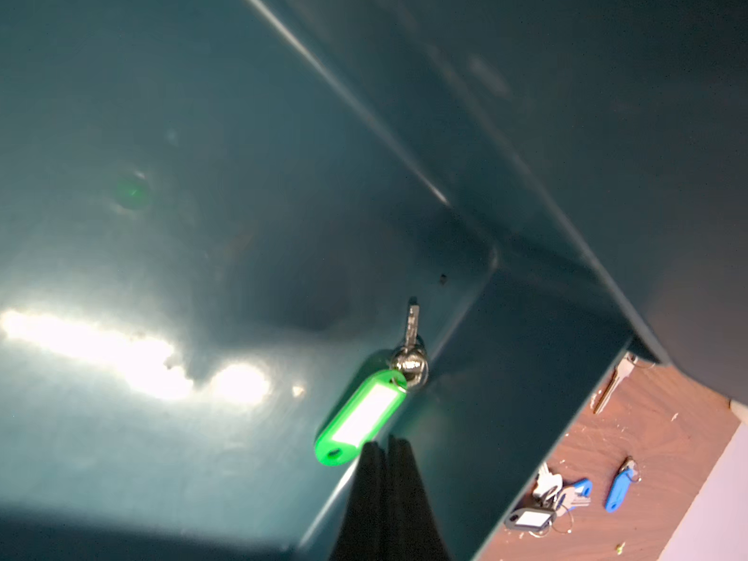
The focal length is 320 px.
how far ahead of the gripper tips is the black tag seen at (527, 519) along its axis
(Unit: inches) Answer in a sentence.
The approach-axis offset between the TCP and the black tag seen at (527, 519) is 3.2 inches.

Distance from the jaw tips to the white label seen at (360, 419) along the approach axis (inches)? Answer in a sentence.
Measured along the approach axis, the fingertips are short of the white label seen at (360, 419) by 1.6 inches.

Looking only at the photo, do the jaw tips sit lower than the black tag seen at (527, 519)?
No.

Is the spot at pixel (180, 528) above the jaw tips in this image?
No.

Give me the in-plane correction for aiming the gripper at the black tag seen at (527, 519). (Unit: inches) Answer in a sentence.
The lateral and vertical move bringing the gripper in line with the black tag seen at (527, 519) is 4.8 inches right and 7.1 inches down.

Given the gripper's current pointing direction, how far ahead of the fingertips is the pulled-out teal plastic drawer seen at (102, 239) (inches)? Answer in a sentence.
The approach depth from the fingertips to the pulled-out teal plastic drawer seen at (102, 239) is about 0.9 inches.

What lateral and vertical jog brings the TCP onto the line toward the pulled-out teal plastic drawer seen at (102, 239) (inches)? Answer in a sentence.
To point right at the pulled-out teal plastic drawer seen at (102, 239), I need to shift 3.0 inches left and 2.2 inches up.

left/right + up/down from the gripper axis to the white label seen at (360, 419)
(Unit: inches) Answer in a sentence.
It's 0.2 inches left and 1.2 inches down in the gripper's frame.

